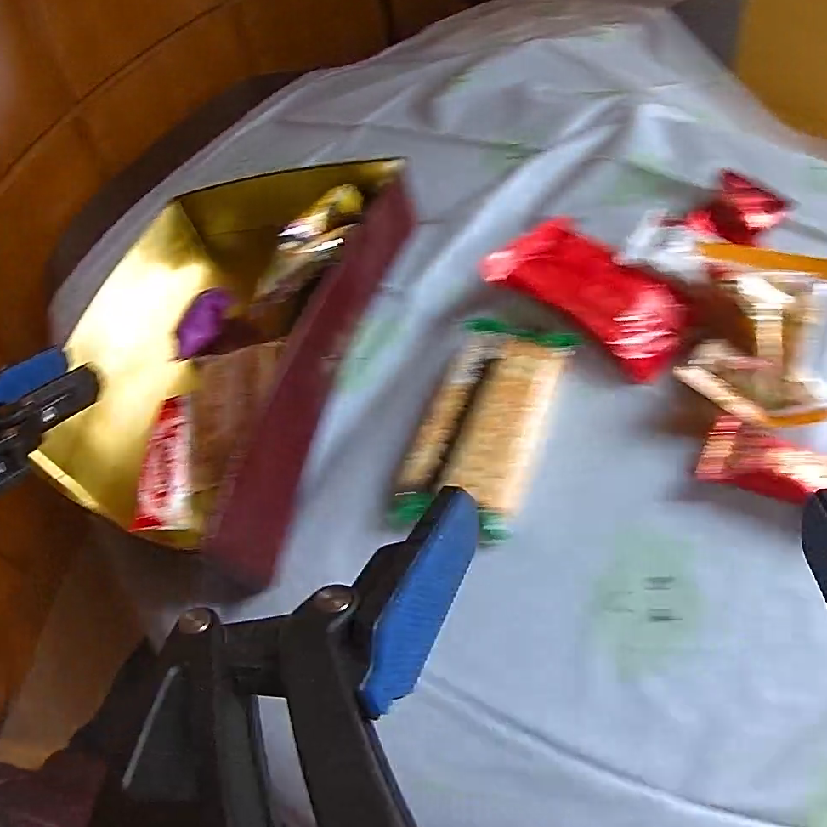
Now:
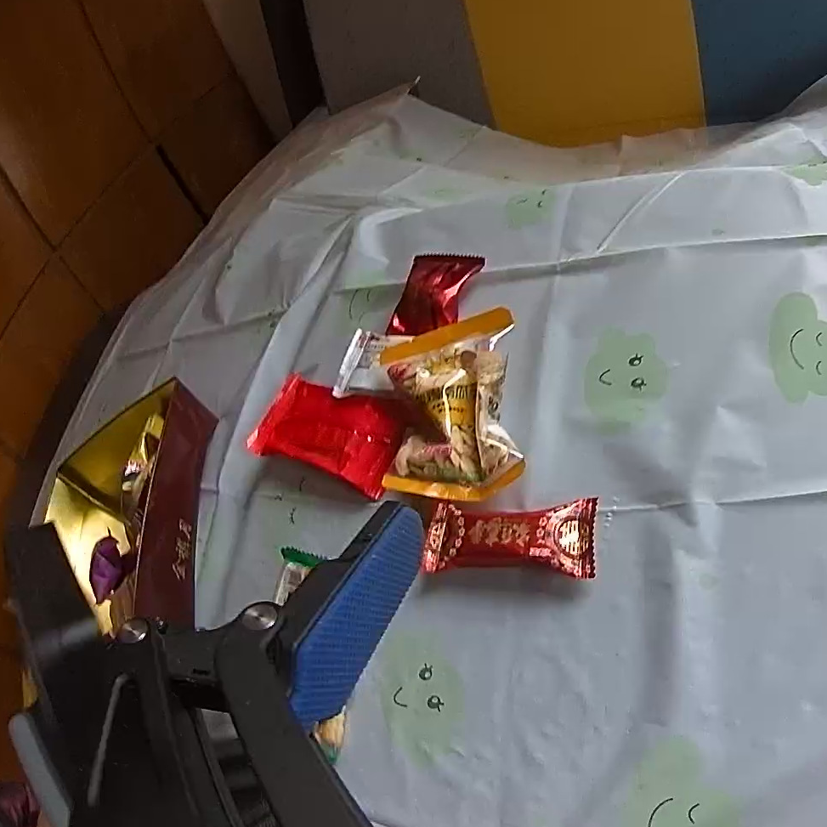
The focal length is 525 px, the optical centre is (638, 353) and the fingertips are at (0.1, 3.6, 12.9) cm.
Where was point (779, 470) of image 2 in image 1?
out of view
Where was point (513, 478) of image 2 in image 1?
[815, 420]
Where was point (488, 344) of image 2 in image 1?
[811, 288]
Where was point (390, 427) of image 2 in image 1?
[680, 319]
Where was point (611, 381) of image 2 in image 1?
out of view
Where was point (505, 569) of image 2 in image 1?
[775, 501]
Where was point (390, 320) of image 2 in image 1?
[685, 214]
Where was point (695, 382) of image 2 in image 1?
out of view
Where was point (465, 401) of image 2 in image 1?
[783, 329]
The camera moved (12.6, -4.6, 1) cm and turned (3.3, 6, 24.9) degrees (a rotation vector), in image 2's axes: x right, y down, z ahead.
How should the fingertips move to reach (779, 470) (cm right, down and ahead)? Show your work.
Match in image 1: out of view, so can't triangulate
Estimated depth: about 22.9 cm
Right of the camera: about 6.5 cm
Down from the camera: about 5.3 cm
Offset = (right, down, depth) - fingertips = (6.5, 5.3, 22.9) - (0.1, 3.6, 12.9) = (6.4, 1.7, 10.0) cm
Is that point where the fingertips would close? no
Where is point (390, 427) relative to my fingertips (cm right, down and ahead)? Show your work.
Match in image 1: (680, 319)
Lens distortion: too large to triangulate
Estimated depth: about 27.1 cm
Right of the camera: about -14.0 cm
Down from the camera: about 4.2 cm
Offset = (right, down, depth) - fingertips = (-14.0, 4.2, 27.1) - (0.1, 3.6, 12.9) = (-14.1, 0.6, 14.2) cm
Is that point where the fingertips would close? no
